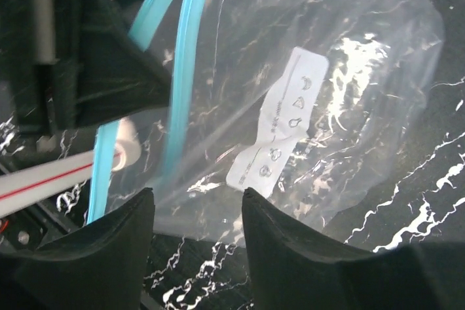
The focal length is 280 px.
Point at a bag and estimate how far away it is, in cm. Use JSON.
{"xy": [303, 78], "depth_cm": 29.1}
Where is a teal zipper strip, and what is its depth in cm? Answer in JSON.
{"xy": [101, 162], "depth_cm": 19.5}
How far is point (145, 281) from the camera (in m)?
0.398
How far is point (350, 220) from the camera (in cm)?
30.4
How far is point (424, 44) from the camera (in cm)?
25.6
